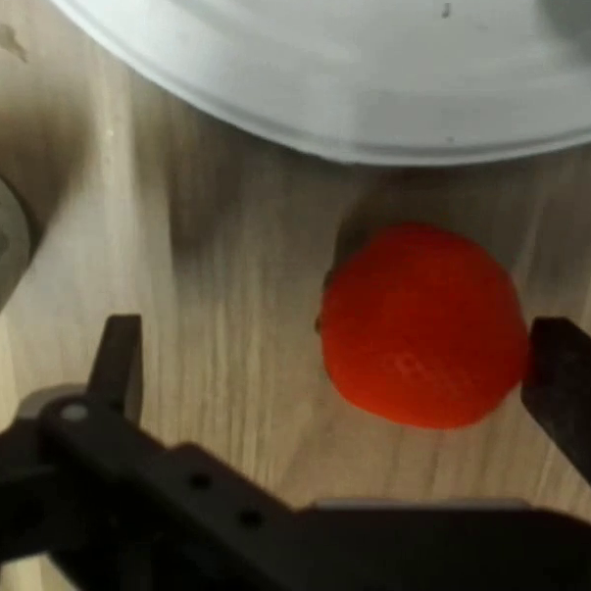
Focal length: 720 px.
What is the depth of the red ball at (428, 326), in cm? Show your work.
Actual size ≈ 4.2 cm
Opposite edges: (320, 326), (525, 326)
Size in the image = 525 − 320 = 205 px
Depth = focal length × actual size / size in the image = 720 × 4.2 / 205 = 14.8 cm
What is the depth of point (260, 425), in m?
0.207
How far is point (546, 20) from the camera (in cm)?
14.9
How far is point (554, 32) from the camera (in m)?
0.148
